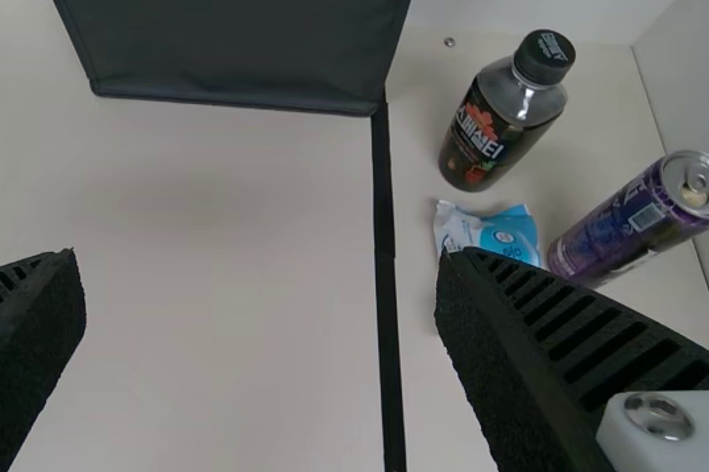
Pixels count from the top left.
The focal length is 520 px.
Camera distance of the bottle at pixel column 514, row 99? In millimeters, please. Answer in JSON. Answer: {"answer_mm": 401}
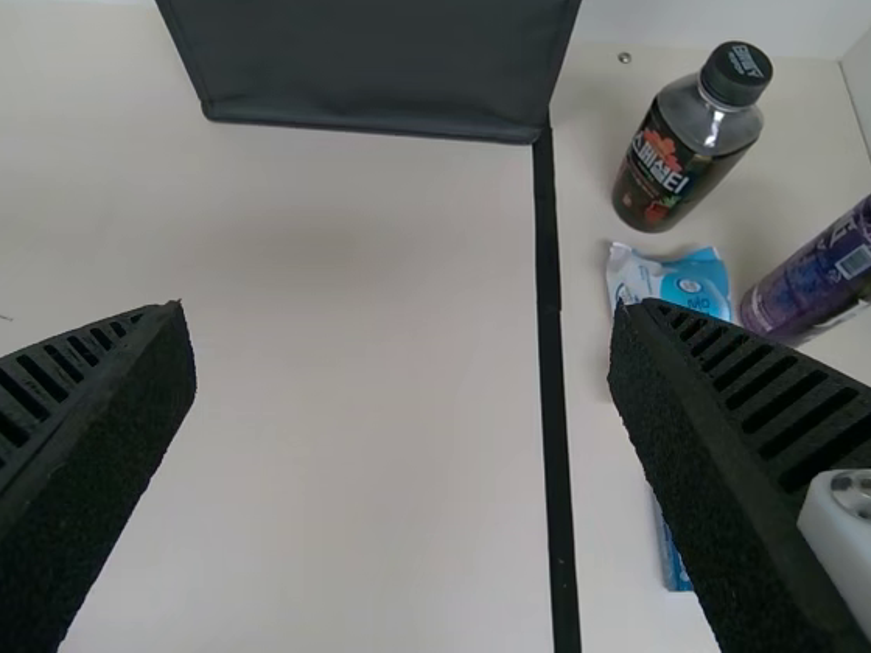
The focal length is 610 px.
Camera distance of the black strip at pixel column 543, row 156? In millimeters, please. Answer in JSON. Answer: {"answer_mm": 537}
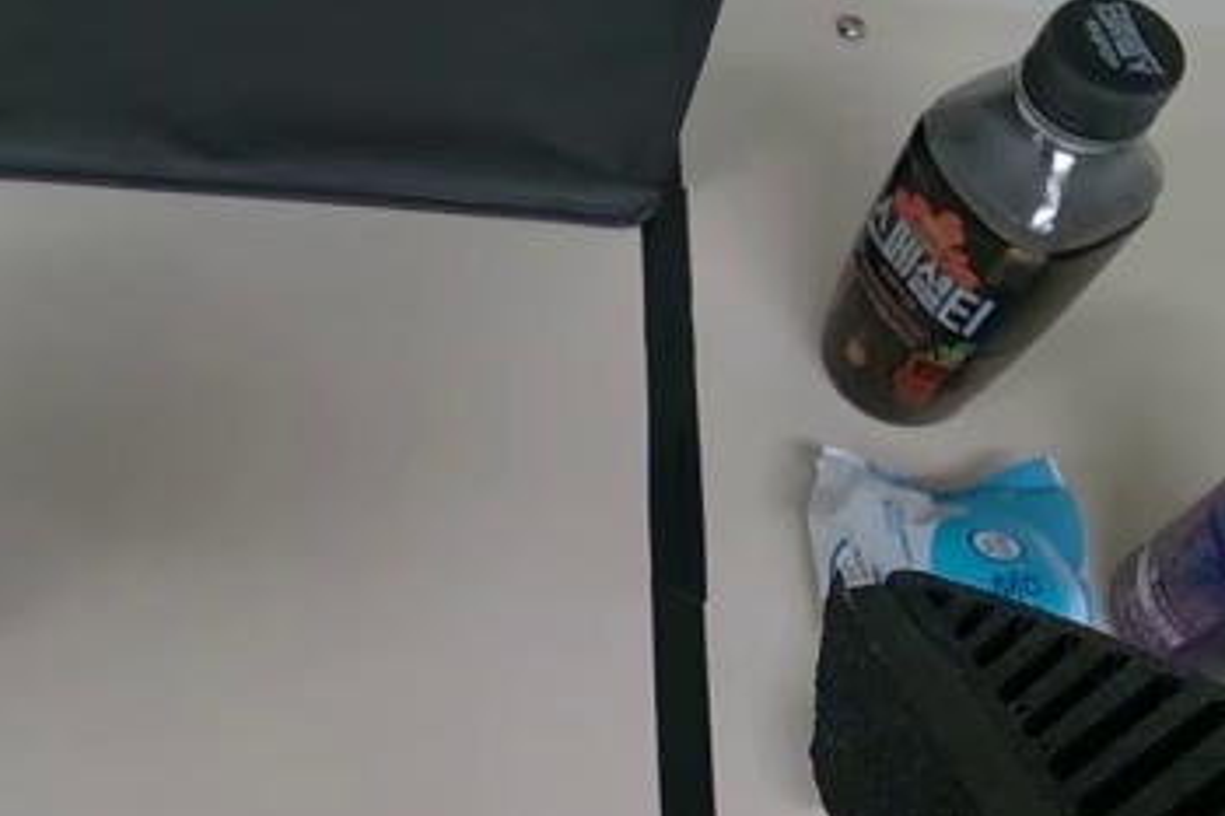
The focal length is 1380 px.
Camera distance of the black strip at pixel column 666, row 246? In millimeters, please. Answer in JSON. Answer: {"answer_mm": 537}
